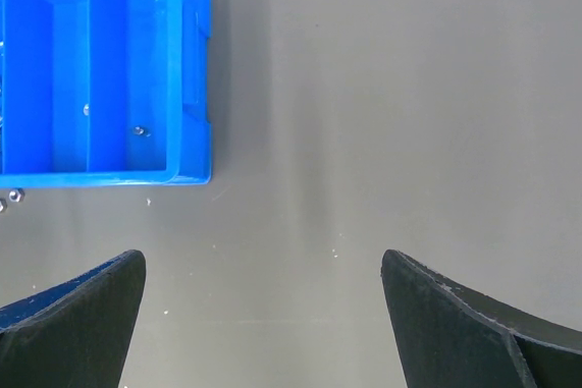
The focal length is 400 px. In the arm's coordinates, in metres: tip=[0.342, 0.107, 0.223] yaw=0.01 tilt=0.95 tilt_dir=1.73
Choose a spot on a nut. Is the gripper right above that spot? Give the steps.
Nut: at (17, 195)
Where the gripper would land: (314, 242)
Offset right in the image ≈ -0.304 m
Offset up in the image ≈ 0.045 m
Image right, in the arm's axes = (cos(yaw), sin(yaw)) = (cos(0.01), sin(0.01)) = (1.000, 0.010)
Image up, in the arm's axes = (-sin(yaw), cos(yaw)) = (-0.010, 1.000)
Move = offset right · image right + offset up · image up = -0.304 · (1.000, 0.010) + 0.045 · (-0.010, 1.000) = (-0.304, 0.042) m
Target = tip + move = (0.342, 0.107) + (-0.304, 0.042) = (0.038, 0.149) m
Length of the move = √((-0.304)² + 0.042²) = 0.307 m
Lined up (within 0.02 m)? 0.307 ≥ 0.02, so no
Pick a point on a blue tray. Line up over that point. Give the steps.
Blue tray: at (75, 55)
Where the gripper would land: (314, 242)
Offset right in the image ≈ -0.234 m
Offset up in the image ≈ 0.182 m
Image right, in the arm's axes = (cos(yaw), sin(yaw)) = (cos(0.01), sin(0.01)) = (1.000, 0.010)
Image up, in the arm's axes = (-sin(yaw), cos(yaw)) = (-0.010, 1.000)
Move = offset right · image right + offset up · image up = -0.234 · (1.000, 0.010) + 0.182 · (-0.010, 1.000) = (-0.236, 0.180) m
Target = tip + move = (0.342, 0.107) + (-0.236, 0.180) = (0.106, 0.287) m
Length of the move = √((-0.236)² + 0.180²) = 0.297 m
Lined up to begin with (within 0.02 m)? 0.297 ≥ 0.02, so no
